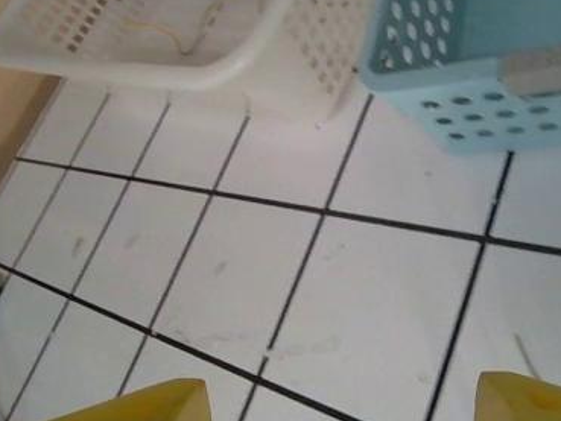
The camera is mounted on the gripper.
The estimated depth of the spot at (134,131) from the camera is 51.3 cm.
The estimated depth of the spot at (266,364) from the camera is 32.7 cm.
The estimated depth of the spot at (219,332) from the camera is 35.7 cm.
